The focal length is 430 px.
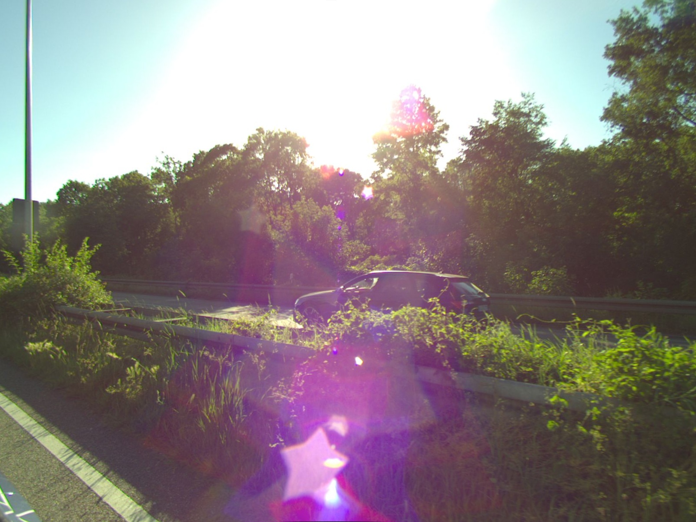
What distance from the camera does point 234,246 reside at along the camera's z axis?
84.7ft

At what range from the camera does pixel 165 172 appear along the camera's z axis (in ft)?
204

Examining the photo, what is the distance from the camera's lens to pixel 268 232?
85.8ft

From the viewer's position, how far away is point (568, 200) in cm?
2634

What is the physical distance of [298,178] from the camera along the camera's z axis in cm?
5466

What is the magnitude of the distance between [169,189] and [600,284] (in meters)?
69.7

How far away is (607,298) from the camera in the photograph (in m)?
11.8

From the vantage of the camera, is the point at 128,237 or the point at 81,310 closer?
the point at 81,310

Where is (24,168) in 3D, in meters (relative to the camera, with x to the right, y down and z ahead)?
(-7.98, -2.22, 10.44)

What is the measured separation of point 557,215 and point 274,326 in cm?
2154

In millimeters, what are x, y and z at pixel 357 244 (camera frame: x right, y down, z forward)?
(582, -1028, 27725)

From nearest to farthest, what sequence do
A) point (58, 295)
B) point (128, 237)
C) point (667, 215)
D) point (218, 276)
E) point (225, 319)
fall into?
1. point (58, 295)
2. point (225, 319)
3. point (667, 215)
4. point (218, 276)
5. point (128, 237)

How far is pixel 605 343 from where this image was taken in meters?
9.15

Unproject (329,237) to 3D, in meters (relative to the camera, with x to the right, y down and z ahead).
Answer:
(-1.13, -1.35, 25.74)

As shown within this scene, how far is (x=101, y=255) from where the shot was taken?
3929 cm

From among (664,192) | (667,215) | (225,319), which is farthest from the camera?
(664,192)

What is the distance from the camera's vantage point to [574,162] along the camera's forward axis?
2637 cm

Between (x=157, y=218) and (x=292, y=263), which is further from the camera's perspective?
(x=157, y=218)

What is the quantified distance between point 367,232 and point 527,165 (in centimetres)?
4973

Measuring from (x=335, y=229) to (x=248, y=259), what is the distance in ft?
18.3

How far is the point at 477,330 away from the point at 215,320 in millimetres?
7844

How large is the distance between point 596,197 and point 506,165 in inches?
237

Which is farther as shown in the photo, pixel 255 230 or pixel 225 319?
pixel 255 230
